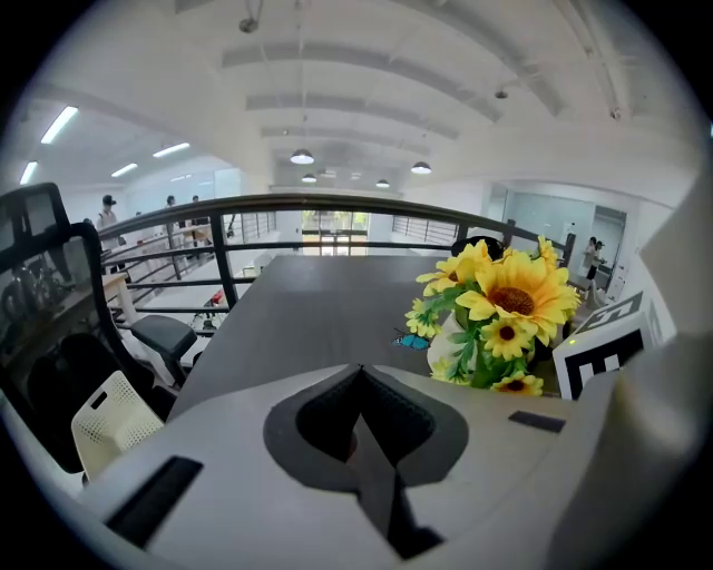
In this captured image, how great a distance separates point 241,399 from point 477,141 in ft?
18.82

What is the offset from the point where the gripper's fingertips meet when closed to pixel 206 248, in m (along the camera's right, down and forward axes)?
(-0.754, -0.223, 0.558)

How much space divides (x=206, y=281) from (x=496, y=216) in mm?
5668

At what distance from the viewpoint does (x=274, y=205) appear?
66.8 cm

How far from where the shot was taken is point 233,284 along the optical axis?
71.4cm

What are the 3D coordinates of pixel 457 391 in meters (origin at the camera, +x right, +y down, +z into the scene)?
(0.049, 0.053, 0.069)

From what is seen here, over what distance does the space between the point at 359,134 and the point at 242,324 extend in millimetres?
5686

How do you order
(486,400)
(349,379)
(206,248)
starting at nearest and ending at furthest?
(486,400) < (349,379) < (206,248)

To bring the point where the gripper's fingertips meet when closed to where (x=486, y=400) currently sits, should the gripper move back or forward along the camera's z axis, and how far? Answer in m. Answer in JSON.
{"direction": "back", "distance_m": 0.053}

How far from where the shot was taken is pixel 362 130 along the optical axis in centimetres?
380.0

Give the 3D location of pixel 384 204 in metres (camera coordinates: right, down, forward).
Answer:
(0.130, -0.388, 0.787)

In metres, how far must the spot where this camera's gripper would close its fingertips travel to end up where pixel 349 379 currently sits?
0.02

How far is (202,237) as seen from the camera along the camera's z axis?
2.60 metres

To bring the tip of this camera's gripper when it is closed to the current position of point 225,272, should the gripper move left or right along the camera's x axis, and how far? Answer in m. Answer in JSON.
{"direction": "left", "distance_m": 0.629}

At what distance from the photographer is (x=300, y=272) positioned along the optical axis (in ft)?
1.67

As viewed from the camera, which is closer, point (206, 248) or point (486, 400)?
point (486, 400)

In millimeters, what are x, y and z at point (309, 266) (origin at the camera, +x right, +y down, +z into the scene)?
(-167, -56, 565)

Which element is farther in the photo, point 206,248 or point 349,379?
point 206,248

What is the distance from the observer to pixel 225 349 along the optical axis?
0.20 meters

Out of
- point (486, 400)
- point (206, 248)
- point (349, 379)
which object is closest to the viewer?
point (486, 400)

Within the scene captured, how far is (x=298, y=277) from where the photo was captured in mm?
466

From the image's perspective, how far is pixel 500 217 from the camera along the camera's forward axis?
143.79 inches

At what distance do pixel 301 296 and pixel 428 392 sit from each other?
340mm

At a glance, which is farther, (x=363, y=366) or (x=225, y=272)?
(x=225, y=272)

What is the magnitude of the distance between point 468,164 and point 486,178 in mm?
686

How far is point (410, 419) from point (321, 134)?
5844 mm

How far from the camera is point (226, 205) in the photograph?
60.3cm
